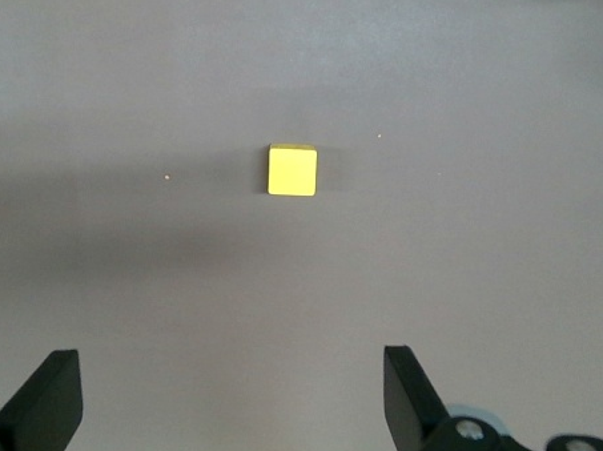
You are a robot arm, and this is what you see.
1. From this photo, how wide is the yellow block at x=292, y=164? Reply in plain English.
roughly 49 millimetres
